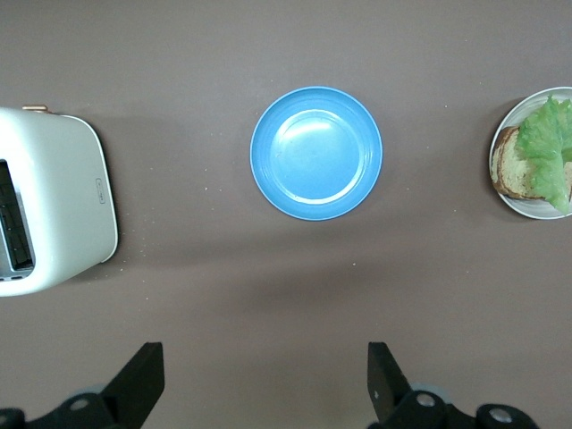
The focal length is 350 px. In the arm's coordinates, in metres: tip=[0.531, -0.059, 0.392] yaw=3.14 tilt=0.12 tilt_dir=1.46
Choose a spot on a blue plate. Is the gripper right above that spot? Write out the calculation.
Blue plate: at (316, 149)
Going straight down, the gripper lands at: (285, 208)
Gap right in the picture ≈ 0.051 m
Gap up in the picture ≈ 0.088 m
Picture right, in the arm's axes = (cos(yaw), sin(yaw)) = (cos(3.14), sin(3.14)) = (-1.000, 0.002)
Picture up, in the arm's axes = (-sin(yaw), cos(yaw)) = (-0.002, -1.000)
Move = gap right × picture right + gap up × picture up = 0.051 × (-1.000, 0.002) + 0.088 × (-0.002, -1.000) = (-0.051, -0.088) m
New position = tip + move = (0.531, -0.059) + (-0.051, -0.088) = (0.480, -0.147) m
Distance to move = √((-0.051)² + (-0.088)²) = 0.102 m
Lined up (within 0.02 m)? 0.102 ≥ 0.02, so no
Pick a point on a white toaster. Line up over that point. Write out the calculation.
White toaster: at (58, 228)
Going straight down, the gripper lands at: (285, 208)
Gap right in the picture ≈ -0.270 m
Gap up in the picture ≈ 0.005 m (measured in the arm's xy plane; from this camera angle, the point appears below the landing spot)
Picture right, in the arm's axes = (cos(yaw), sin(yaw)) = (cos(3.14), sin(3.14)) = (-1.000, 0.002)
Picture up, in the arm's axes = (-sin(yaw), cos(yaw)) = (-0.002, -1.000)
Move = gap right × picture right + gap up × picture up = -0.270 × (-1.000, 0.002) + 0.005 × (-0.002, -1.000) = (0.270, -0.006) m
New position = tip + move = (0.531, -0.059) + (0.270, -0.006) = (0.801, -0.065) m
Distance to move = √(0.270² + (-0.006)²) = 0.270 m
Lined up to begin with (within 0.02 m)? 0.270 ≥ 0.02, so no
